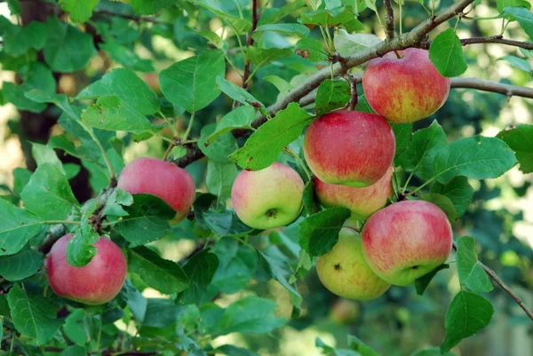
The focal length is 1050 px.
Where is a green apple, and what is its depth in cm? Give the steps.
Position in the image: (349, 270)
Edges: (333, 246), (369, 299)
Size in pixels = sqrt((369 - 333)^2 + (299 - 246)^2) = 64 px
True size: about 5.7 cm
Depth = focal length * true size / size in pixels = 1050 * 5.7 / 64 = 93.5 cm
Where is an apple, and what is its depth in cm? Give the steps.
Position in the image: (349, 147)
Edges: (304, 146), (394, 148)
Size in pixels = sqrt((394 - 304)^2 + (148 - 146)^2) = 90 px
True size: about 7.0 cm
Depth = focal length * true size / size in pixels = 1050 * 7.0 / 90 = 81.7 cm
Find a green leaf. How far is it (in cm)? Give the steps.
Position in the image: (272, 138)
Edges: (239, 165), (305, 111)
Size in pixels = sqrt((305 - 239)^2 + (165 - 111)^2) = 85 px
True size: about 6.4 cm
Depth = focal length * true size / size in pixels = 1050 * 6.4 / 85 = 79.1 cm
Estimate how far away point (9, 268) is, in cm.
87.1
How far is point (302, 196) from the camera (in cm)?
86.5
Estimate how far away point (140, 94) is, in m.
0.932
